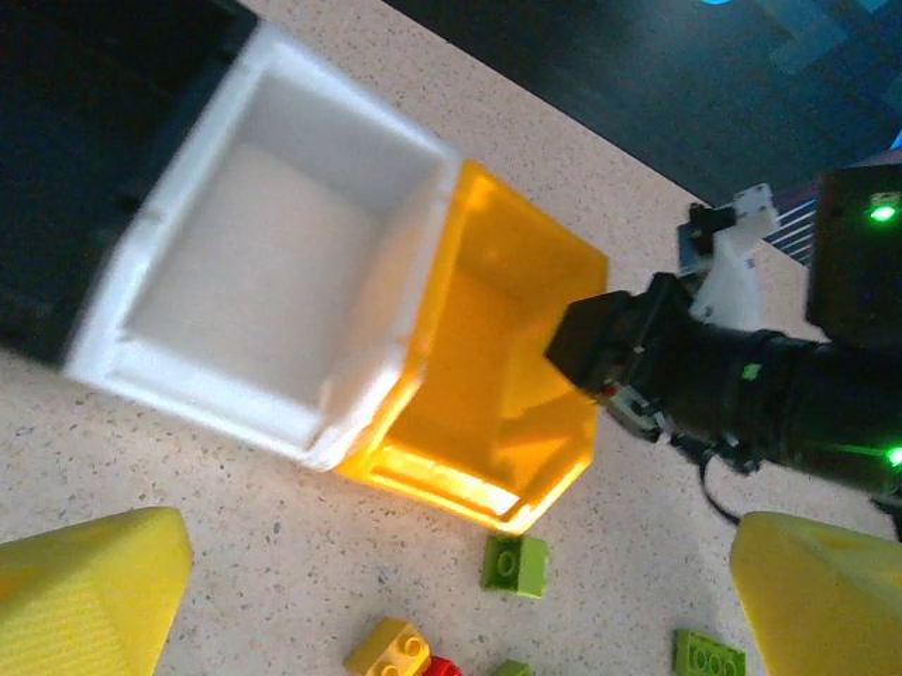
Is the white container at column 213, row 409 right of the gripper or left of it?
Confirmed: left.
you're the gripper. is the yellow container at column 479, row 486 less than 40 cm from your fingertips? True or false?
True
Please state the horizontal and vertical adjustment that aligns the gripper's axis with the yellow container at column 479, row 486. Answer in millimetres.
The gripper should go 11 mm to the right and 132 mm down.
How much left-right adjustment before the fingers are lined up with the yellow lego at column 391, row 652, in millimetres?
Close to 32 mm to the left.
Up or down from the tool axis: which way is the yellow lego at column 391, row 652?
For pointing at the yellow lego at column 391, row 652, the required vertical shift in the gripper's own frame is down.
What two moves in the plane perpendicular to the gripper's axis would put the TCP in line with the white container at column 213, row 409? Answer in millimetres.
Aligning the claw with the white container at column 213, row 409 in the gripper's own frame takes 108 mm to the left and 64 mm down.
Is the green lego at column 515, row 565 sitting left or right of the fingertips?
Pretty sure it's right.
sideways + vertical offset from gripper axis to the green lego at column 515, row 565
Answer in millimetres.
In the gripper's frame, pointing the fingers straight at the green lego at column 515, row 565 calls for a shift of 33 mm to the right and 187 mm down.
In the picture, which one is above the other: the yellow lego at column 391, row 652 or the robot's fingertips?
In the picture, the robot's fingertips are above the yellow lego at column 391, row 652.
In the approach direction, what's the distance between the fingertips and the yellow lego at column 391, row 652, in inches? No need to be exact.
About 4 in, forward only.
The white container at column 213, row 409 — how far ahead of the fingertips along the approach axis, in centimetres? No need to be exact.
13 cm forward.
